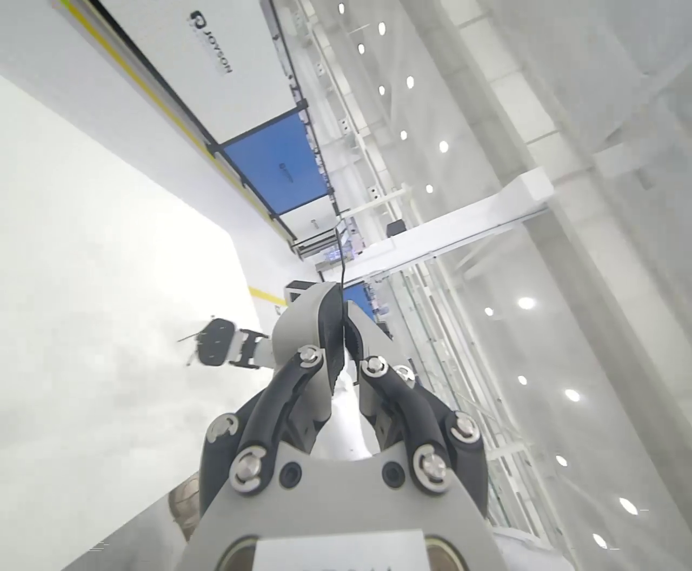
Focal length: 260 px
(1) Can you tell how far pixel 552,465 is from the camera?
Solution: around 4.29 m
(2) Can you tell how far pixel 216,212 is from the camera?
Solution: around 2.02 m
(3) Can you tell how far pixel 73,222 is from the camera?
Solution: around 0.33 m
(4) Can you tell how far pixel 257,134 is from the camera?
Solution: around 2.33 m
